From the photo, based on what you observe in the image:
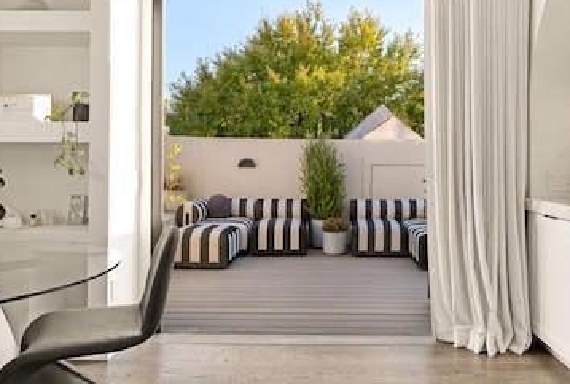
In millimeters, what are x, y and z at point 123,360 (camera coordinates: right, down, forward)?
(-919, 965, 3310)

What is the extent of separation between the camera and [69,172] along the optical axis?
3.38m

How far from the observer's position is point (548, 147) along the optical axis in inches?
130

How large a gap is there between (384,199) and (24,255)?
5989 millimetres

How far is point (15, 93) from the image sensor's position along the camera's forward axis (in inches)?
147

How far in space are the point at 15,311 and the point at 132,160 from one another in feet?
3.51

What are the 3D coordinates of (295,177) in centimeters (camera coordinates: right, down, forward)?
(17, -22, 813)

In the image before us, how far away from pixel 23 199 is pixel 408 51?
7873 mm

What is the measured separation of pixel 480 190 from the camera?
332cm

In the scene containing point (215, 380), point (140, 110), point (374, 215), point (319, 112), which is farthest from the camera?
point (319, 112)

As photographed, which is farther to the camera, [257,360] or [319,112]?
[319,112]

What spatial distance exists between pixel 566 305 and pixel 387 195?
5115 mm

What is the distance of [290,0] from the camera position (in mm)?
9578

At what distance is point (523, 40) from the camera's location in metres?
3.28

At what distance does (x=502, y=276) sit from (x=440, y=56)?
57.0 inches

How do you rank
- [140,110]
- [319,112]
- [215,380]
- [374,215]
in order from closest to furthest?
[215,380], [140,110], [374,215], [319,112]

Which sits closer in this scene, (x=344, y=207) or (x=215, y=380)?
(x=215, y=380)

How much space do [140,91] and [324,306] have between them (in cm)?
218

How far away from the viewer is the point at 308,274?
19.0 ft

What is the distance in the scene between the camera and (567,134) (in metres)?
3.30

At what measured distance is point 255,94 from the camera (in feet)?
31.9

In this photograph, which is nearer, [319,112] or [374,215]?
[374,215]

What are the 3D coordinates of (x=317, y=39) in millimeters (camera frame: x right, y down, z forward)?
(606, -2792, 9746)
